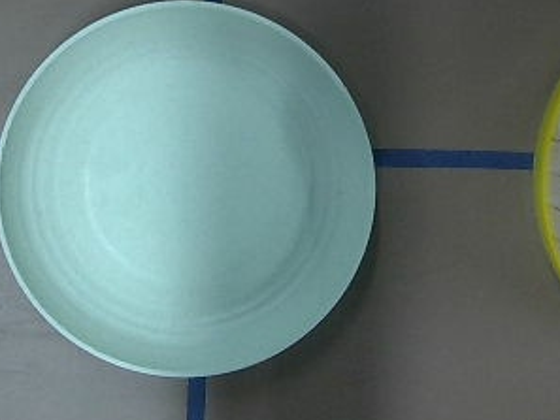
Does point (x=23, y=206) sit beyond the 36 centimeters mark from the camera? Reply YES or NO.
YES

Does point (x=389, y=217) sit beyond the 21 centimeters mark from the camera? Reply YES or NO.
YES

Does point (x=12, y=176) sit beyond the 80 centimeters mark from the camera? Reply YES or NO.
NO

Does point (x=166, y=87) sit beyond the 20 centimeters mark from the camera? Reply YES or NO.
YES

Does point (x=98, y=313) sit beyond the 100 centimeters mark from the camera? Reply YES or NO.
NO

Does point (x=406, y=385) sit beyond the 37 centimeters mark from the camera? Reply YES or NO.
YES

